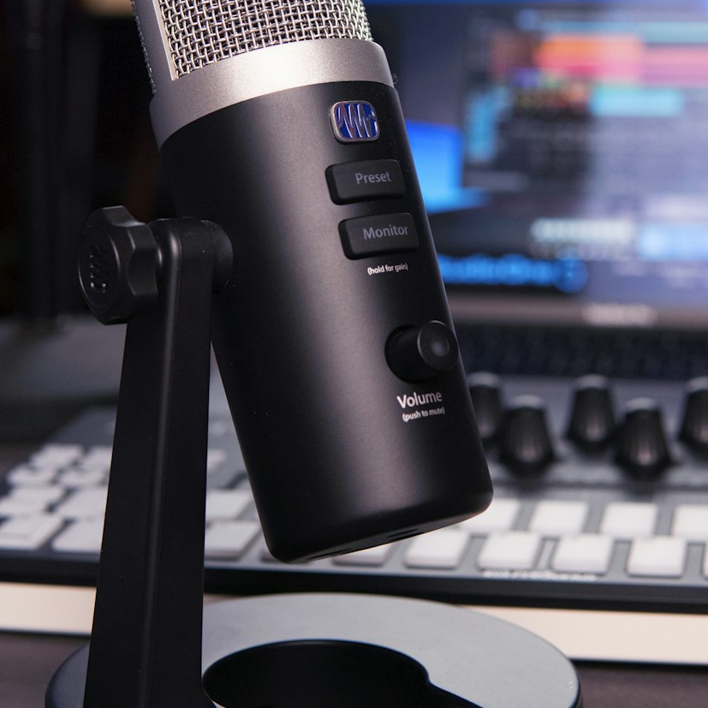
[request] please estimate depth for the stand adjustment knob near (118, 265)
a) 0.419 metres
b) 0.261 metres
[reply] a
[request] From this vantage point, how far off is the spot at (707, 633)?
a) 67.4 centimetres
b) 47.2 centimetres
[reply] b
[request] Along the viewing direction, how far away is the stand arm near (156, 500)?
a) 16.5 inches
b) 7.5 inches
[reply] a
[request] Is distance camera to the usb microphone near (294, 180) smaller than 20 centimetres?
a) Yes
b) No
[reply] b
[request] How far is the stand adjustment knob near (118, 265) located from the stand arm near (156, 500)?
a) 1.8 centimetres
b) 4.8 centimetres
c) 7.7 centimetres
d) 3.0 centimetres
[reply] b
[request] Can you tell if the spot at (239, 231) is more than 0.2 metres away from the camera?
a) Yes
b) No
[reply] a
